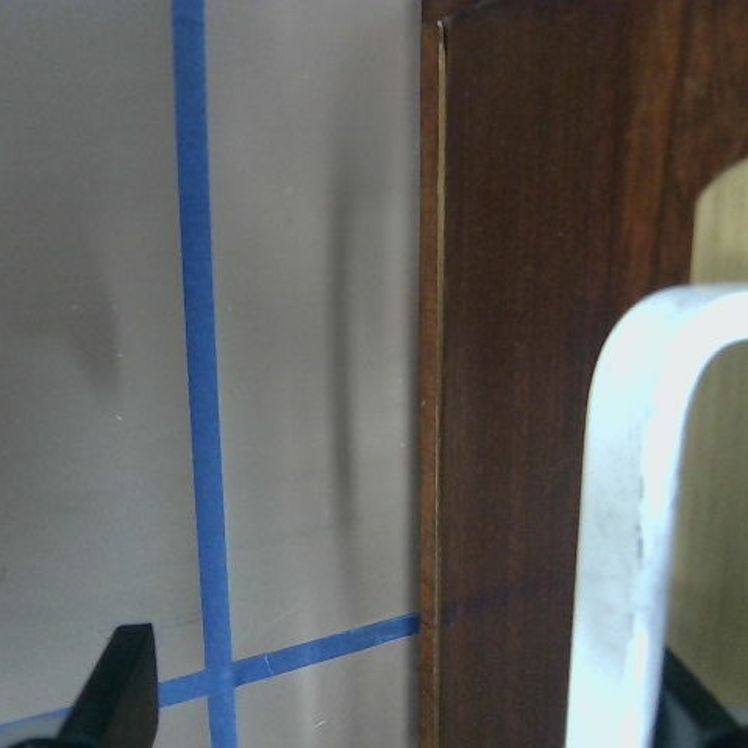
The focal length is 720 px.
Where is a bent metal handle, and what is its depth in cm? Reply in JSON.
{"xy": [656, 353], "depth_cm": 13.0}
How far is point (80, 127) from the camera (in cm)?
21.2
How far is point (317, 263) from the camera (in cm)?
25.1
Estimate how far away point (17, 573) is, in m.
0.226
